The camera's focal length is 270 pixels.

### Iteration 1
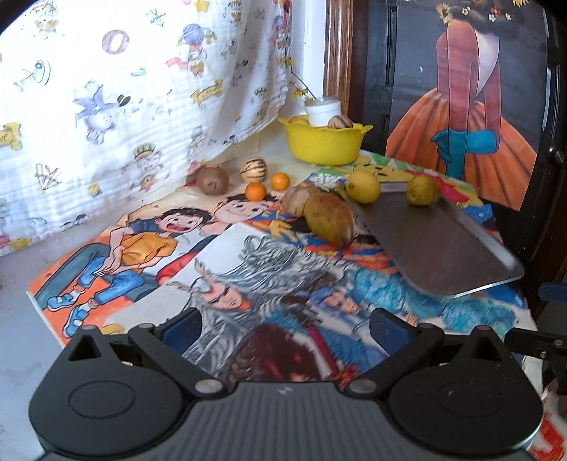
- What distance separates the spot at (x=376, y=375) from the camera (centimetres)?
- 6.3 centimetres
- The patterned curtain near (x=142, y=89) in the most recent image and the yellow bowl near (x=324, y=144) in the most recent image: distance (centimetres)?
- 37.9 centimetres

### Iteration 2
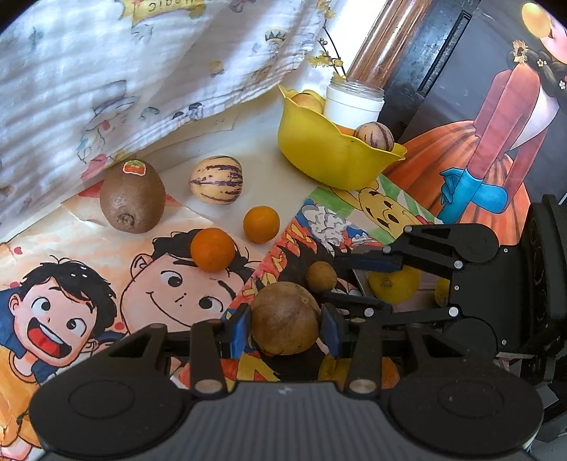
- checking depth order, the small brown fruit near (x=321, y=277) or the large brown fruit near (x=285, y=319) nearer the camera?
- the large brown fruit
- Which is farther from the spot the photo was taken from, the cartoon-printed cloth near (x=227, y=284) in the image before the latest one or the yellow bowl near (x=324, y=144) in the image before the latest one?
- the yellow bowl
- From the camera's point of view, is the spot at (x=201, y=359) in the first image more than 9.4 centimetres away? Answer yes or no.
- yes
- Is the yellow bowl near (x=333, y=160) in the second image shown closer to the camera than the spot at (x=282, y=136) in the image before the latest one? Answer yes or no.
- yes
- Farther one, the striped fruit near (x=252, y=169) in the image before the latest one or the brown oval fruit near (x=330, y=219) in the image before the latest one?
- the striped fruit
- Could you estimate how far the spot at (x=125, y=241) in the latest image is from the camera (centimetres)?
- 17.7 centimetres
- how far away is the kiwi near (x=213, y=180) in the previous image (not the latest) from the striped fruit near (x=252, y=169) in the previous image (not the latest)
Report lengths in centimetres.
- 8.3 centimetres
